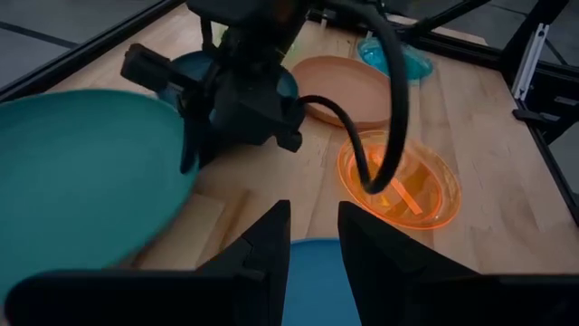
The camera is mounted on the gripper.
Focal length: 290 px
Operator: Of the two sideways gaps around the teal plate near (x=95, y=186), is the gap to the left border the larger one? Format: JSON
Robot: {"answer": "no"}
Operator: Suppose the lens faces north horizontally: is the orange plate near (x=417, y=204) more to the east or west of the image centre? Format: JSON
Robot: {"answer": "east"}
